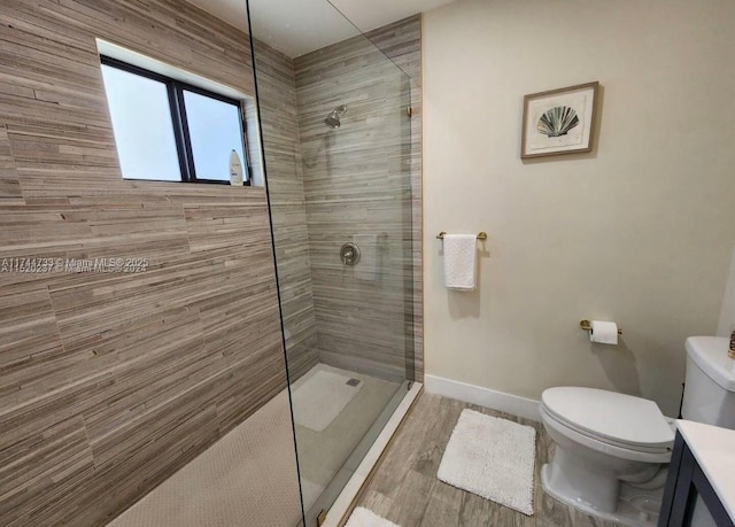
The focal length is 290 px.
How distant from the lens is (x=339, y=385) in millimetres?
1737

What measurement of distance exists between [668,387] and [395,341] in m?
1.45

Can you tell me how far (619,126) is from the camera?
137 centimetres

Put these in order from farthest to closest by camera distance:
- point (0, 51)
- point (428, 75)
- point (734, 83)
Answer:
point (428, 75) > point (734, 83) > point (0, 51)

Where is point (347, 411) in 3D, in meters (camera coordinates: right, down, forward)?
(-0.12, 0.85, 1.66)

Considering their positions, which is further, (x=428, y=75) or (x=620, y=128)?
(x=428, y=75)

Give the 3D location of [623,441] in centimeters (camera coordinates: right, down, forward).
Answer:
(100, 69, 113)

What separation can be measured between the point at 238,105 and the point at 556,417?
8.25 feet

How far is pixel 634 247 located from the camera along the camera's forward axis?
4.69 ft

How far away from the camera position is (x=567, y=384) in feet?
5.54

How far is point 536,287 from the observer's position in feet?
5.48

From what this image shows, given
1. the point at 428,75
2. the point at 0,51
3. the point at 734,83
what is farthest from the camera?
the point at 428,75

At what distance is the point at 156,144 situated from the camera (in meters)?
1.57

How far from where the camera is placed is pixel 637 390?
5.01 ft

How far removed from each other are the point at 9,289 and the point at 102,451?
79 cm

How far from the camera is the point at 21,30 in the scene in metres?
1.02

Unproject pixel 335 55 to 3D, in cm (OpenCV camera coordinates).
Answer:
(-17, -113, 157)

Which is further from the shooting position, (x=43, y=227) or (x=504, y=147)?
(x=504, y=147)

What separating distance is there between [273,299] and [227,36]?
166 centimetres

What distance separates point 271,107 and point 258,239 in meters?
1.00

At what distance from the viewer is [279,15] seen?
121 centimetres

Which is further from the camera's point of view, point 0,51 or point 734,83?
point 734,83

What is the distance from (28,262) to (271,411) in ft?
5.04
